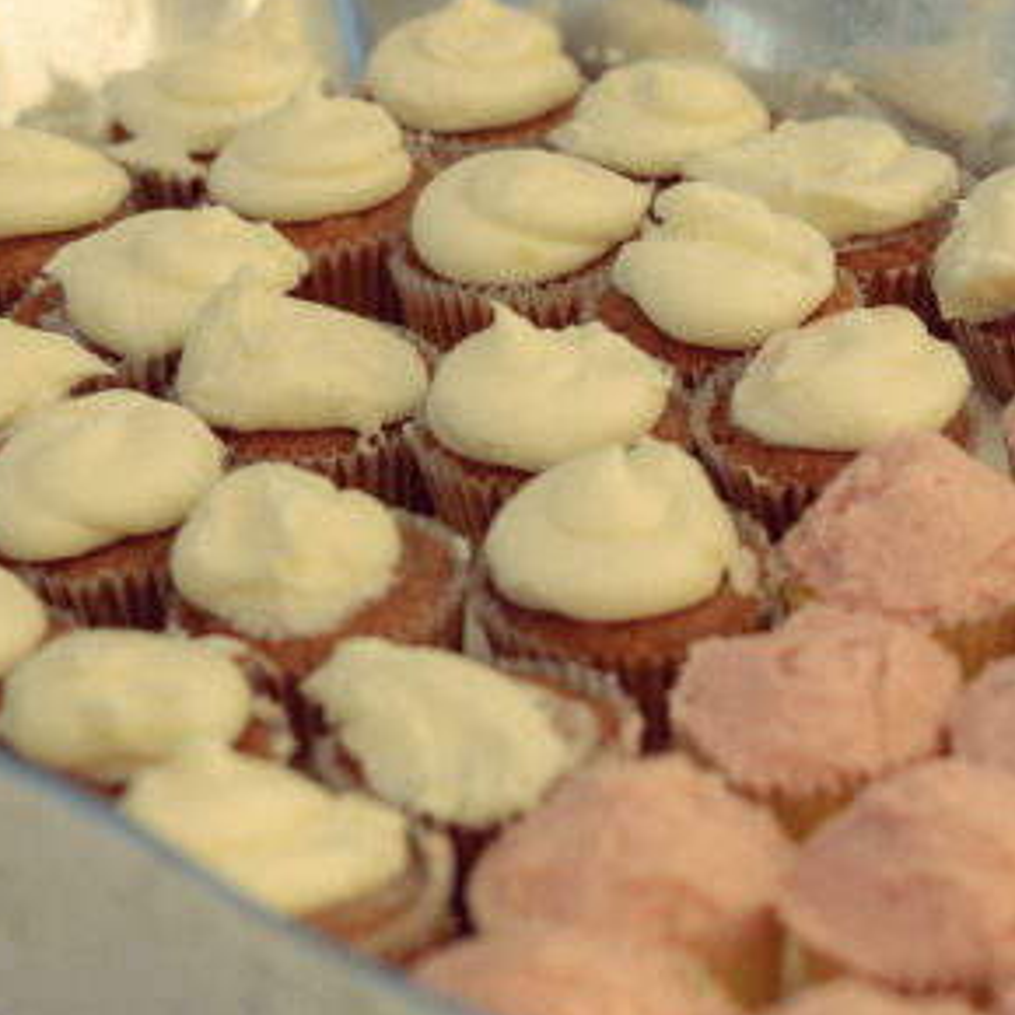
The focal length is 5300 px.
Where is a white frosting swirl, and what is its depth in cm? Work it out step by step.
Position in the image: (271, 827)
Opposite edges: (127, 785), (400, 869)
Size in pixels = √((400 - 127)² + (869 - 785)²) = 286 px
Physical size ≈ 4.2 cm
Depth = focal length × physical size / size in pixels = 5300 × 4.2 / 286 = 77.8 cm
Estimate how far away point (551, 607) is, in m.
0.85
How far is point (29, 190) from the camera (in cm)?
97.5
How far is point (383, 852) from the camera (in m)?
0.77
